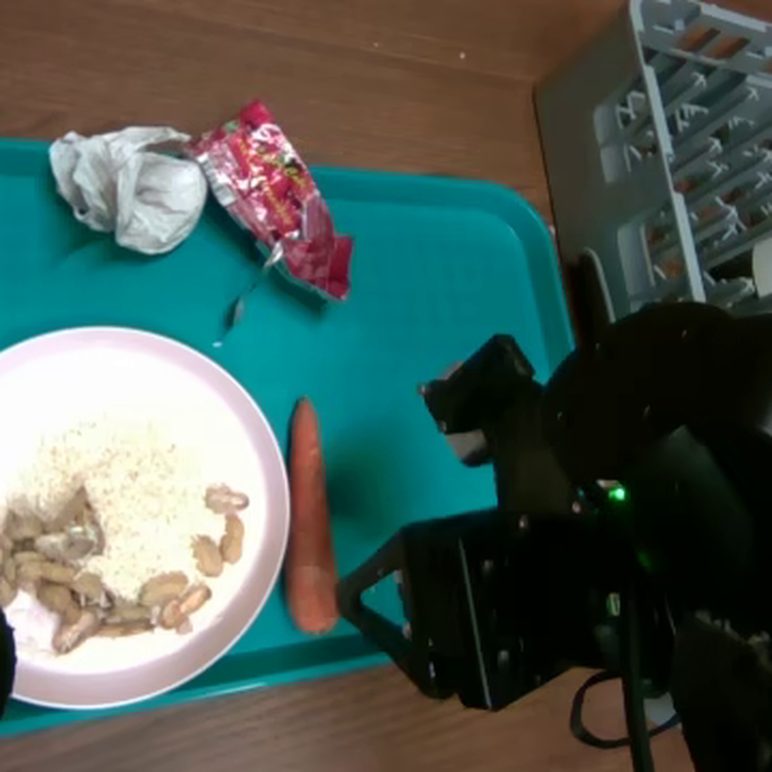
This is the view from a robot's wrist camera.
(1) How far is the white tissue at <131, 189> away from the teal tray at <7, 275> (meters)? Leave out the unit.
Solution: 0.085
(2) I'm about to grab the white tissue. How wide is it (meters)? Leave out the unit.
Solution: 0.077
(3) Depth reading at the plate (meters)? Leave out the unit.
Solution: 0.367
